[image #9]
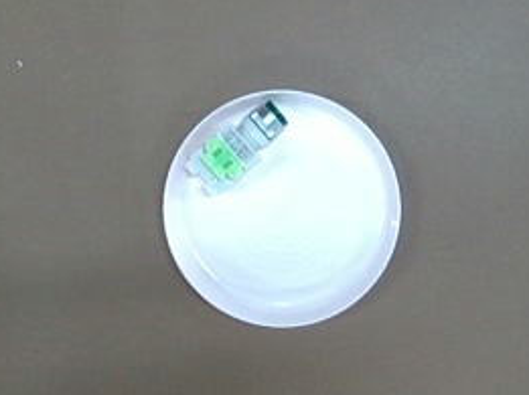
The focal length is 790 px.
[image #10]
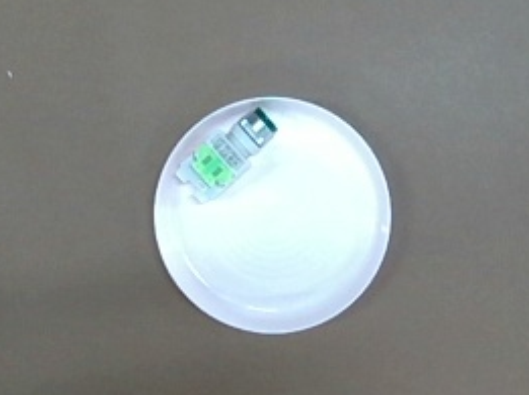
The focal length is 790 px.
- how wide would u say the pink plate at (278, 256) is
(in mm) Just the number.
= 185
